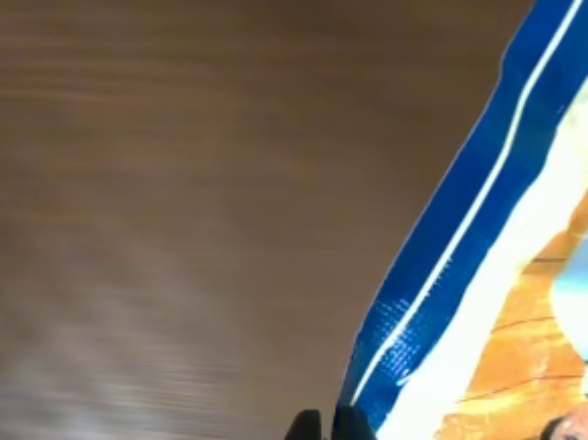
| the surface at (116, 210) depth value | 26.2 cm |
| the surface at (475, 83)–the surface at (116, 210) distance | 14.5 cm |
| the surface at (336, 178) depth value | 22.9 cm |
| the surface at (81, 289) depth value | 27.7 cm |
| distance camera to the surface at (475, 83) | 20.6 cm |
